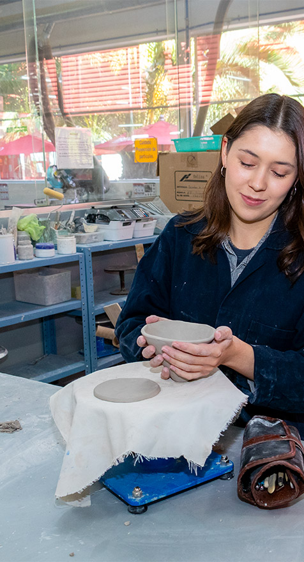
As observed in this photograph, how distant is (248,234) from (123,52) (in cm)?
368

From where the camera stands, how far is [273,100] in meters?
1.28

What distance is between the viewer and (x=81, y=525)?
857 mm

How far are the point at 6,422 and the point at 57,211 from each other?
249 cm

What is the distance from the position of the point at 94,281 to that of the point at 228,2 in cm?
322

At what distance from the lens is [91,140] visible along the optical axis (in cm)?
413

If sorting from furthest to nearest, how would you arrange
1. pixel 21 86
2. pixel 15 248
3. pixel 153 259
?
pixel 21 86 > pixel 15 248 > pixel 153 259

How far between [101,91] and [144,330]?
3813mm

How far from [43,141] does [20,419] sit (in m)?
2.90

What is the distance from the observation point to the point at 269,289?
4.31 feet

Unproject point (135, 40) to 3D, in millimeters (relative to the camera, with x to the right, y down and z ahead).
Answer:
(-146, -2070, 4672)

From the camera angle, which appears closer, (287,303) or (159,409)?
(159,409)

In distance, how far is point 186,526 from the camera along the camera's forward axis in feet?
2.77

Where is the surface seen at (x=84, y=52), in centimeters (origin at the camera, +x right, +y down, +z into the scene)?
(-54, -185, 438)

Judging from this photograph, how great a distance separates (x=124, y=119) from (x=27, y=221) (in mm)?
1830

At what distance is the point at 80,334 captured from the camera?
12.8 ft

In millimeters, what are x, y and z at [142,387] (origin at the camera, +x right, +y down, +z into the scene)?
(-16, 184, 939)

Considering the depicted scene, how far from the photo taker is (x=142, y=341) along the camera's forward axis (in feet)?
3.45

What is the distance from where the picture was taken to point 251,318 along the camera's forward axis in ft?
4.34

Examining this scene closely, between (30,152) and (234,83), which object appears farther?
(234,83)

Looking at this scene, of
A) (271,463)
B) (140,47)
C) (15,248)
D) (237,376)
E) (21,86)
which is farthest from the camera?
(140,47)

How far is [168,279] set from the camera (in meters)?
1.48

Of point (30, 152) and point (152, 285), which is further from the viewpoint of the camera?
point (30, 152)
